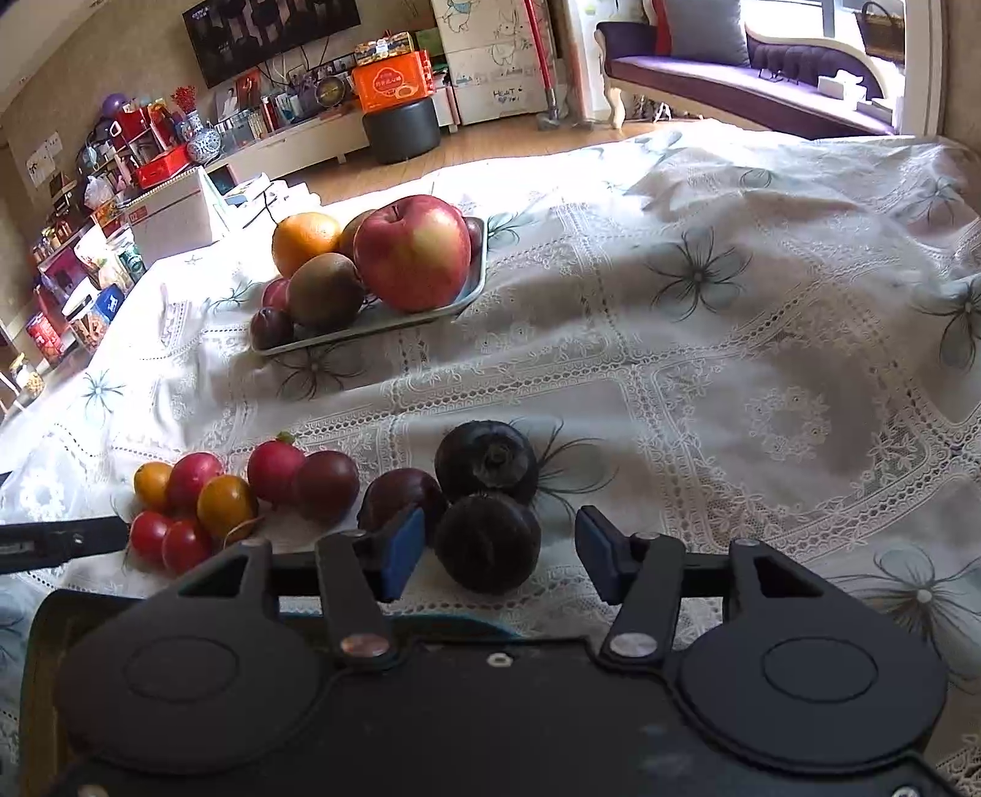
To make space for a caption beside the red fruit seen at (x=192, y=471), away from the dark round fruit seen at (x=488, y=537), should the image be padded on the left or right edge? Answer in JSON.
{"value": "left"}
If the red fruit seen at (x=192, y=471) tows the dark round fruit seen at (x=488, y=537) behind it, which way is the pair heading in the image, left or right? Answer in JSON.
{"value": "left"}
